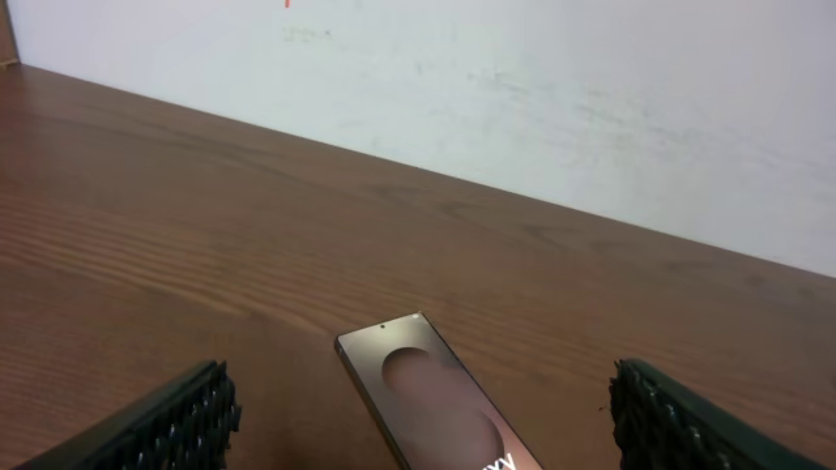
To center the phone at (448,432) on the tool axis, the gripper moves 0.018 meters right and 0.153 meters down.
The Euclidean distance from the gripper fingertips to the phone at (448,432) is 0.190 meters.
